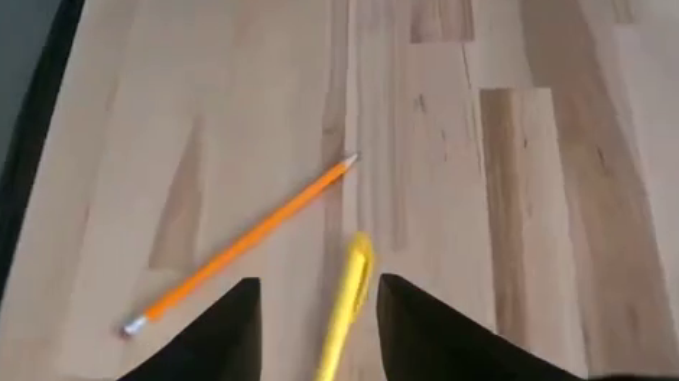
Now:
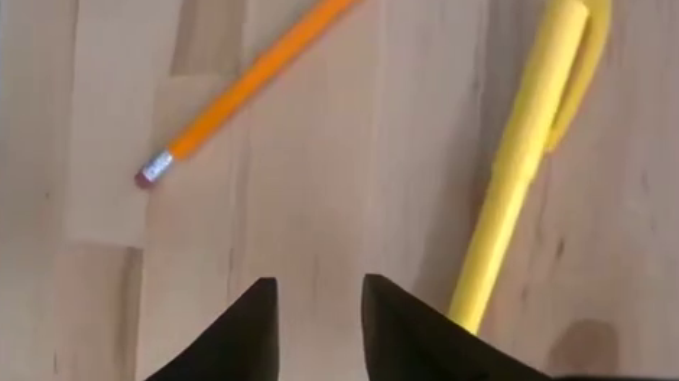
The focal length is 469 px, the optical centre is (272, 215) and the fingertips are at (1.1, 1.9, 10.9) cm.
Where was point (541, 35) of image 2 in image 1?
[345, 268]
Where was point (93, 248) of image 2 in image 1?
[75, 380]
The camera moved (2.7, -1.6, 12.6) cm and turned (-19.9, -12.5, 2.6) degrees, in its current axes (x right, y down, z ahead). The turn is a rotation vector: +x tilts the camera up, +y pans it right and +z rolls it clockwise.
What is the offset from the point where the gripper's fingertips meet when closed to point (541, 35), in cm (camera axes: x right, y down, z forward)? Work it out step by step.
In image 1: (345, 268)
Lens distortion: small
With the camera's turn undone = (345, 268) rotated by (19.9, 12.5, -2.6) degrees = (458, 94)
Parallax in x = 458 - 541 = -83 px
Pixels from centre = 458 - 272 = 186 px
Depth = (focal length * move right - pixels from centre * move ahead) / parallax = (469 * 2.7 - 186 * 12.6) / (-83) = (1266.3 - 2343.6) / (-83) = -1077.3 / (-83) = 13.0 cm
Right of the camera = (x - centre x) * depth / focal length = (541 - 272) * 13.0 / 469 = 7.5 cm
Down from the camera = (y - centre y) * depth / focal length = (35 - 215) * 13.0 / 469 = -5.0 cm
Offset = (right, down, depth) - fingertips = (7.5, -5.0, 13.0) - (1.1, 1.9, 10.9) = (6.4, -6.9, 2.1) cm
Between the fingers? no
